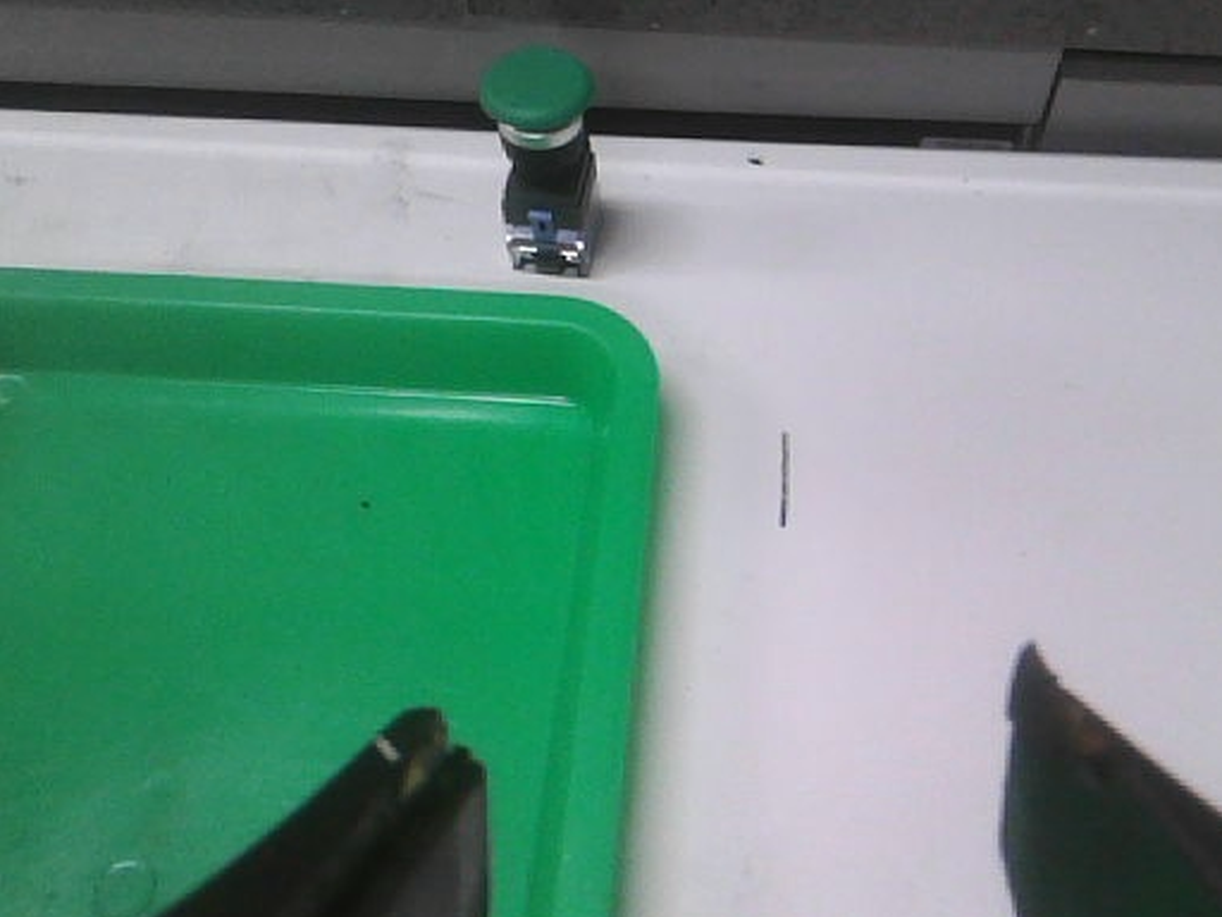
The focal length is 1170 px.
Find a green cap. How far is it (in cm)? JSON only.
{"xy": [538, 87], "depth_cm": 38.8}
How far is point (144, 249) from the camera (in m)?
0.44
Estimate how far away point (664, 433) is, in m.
0.40
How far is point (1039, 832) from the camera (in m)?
0.10
